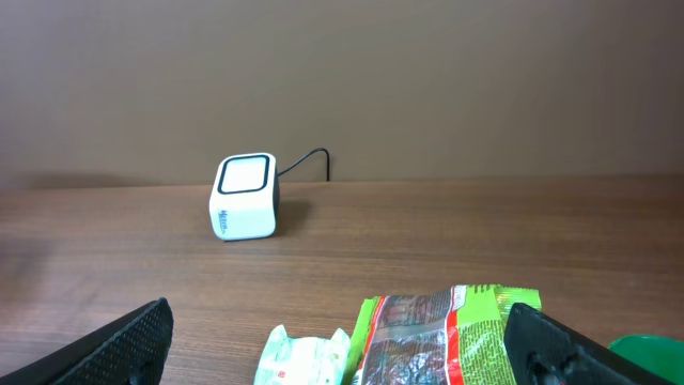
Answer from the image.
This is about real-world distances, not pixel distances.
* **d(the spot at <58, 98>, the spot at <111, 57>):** 0.16 m
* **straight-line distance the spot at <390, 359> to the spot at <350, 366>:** 0.05 m
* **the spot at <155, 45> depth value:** 0.58 m
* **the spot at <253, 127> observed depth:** 0.62 m
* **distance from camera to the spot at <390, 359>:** 0.26 m
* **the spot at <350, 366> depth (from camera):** 0.29 m
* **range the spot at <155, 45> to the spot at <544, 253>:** 0.66 m
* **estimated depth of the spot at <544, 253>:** 0.40 m
